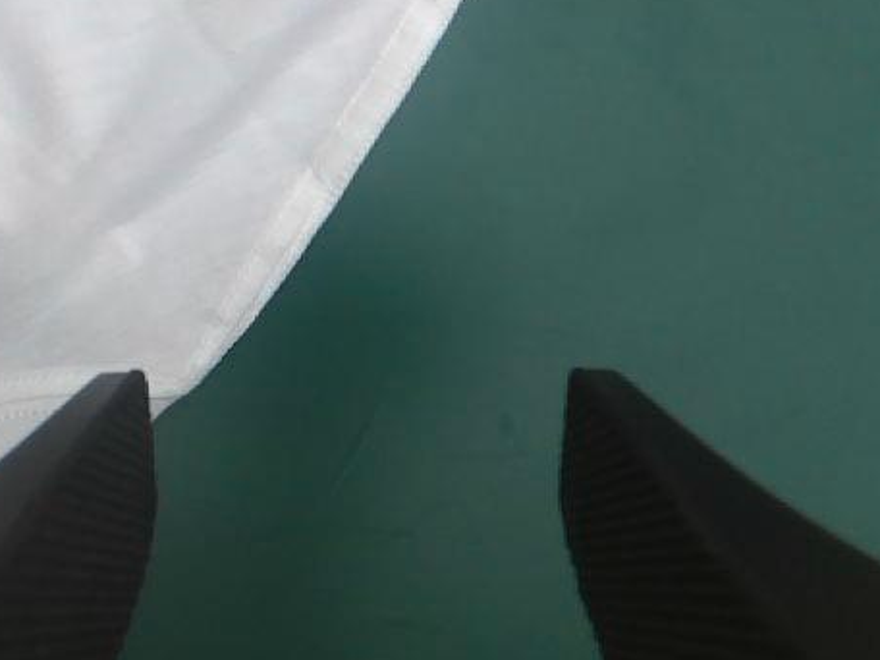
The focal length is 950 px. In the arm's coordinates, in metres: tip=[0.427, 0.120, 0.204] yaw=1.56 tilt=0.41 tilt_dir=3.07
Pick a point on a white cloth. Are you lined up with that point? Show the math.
White cloth: at (80, 31)
Going straight down, the gripper lands at: (332, 340)
Gap right in the picture ≈ -0.063 m
Gap up in the picture ≈ 0.073 m
Picture right, in the arm's axes = (cos(yaw), sin(yaw)) = (cos(1.56), sin(1.56)) = (0.011, 1.000)
Picture up, in the arm's axes = (-sin(yaw), cos(yaw)) = (-1.000, 0.011)
Move = gap right × picture right + gap up × picture up = -0.063 × (0.011, 1.000) + 0.073 × (-1.000, 0.011) = (-0.074, -0.062) m
New position = tip + move = (0.427, 0.120) + (-0.074, -0.062) = (0.353, 0.058) m
Length of the move = √((-0.074)² + (-0.062)²) = 0.097 m
Lined up (within 0.02 m)? 0.097 ≥ 0.02, so no
